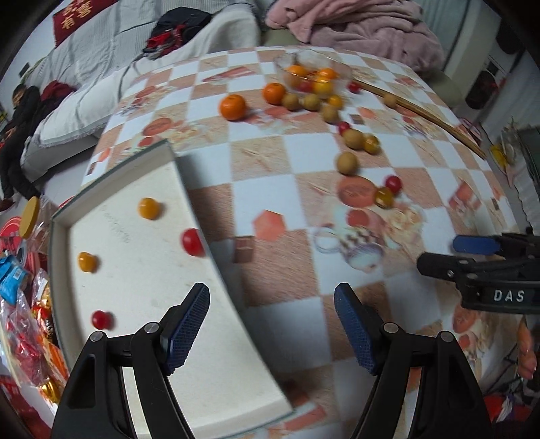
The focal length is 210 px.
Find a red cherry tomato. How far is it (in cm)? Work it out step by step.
Pixel: (192, 244)
Edges: (187, 229), (196, 256)
Size in pixels = √((196 − 187)² + (256 − 229)²) = 28 px
Real size ≈ 2.4 cm
Distance from the camera = focal length × real size ÷ size in pixels = 210 × 2.4 ÷ 28 = 18.0 cm
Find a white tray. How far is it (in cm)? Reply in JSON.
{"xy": [225, 390], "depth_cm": 13.3}
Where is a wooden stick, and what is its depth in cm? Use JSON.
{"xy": [372, 89], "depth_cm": 28.8}
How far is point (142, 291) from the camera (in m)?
0.163
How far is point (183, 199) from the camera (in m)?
0.203
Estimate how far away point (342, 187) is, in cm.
21.0
